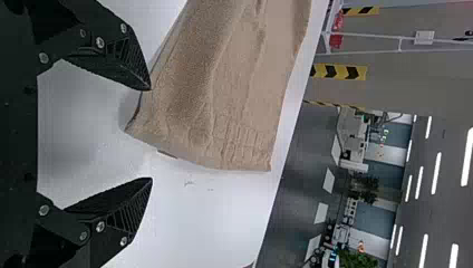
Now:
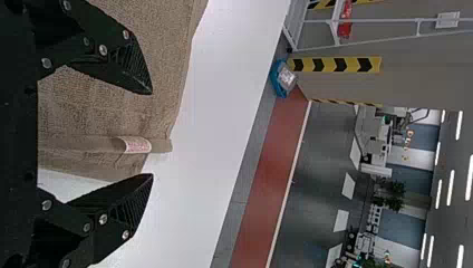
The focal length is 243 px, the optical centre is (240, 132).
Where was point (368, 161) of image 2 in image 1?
[347, 157]
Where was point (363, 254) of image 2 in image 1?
[339, 244]
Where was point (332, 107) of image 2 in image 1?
[319, 108]
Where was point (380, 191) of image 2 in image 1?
[357, 185]
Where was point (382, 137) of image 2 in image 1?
[360, 135]
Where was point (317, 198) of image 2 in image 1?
[301, 192]
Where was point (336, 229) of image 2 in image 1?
[316, 221]
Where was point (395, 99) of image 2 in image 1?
[377, 104]
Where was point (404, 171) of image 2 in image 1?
[379, 167]
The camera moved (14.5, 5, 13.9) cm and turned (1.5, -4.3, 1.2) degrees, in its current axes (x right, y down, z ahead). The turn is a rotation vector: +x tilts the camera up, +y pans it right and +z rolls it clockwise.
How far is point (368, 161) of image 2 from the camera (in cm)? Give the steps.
Match in image 1: (347, 157)
Lens distortion: small
With the camera's turn undone = (347, 157) rotated by (-1.5, 4.3, -1.2) degrees = (371, 162)
Disparity in x = 371 − 368 = 3 px, too small to triangulate
Estimated depth ≈ 833.9 cm
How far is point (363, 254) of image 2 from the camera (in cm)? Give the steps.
Match in image 1: (339, 244)
Lens distortion: small
With the camera's turn undone = (339, 244) rotated by (-1.5, 4.3, -1.2) degrees = (365, 254)
Disparity in x = 365 − 363 = 2 px, too small to triangulate
Estimated depth ≈ 780.2 cm
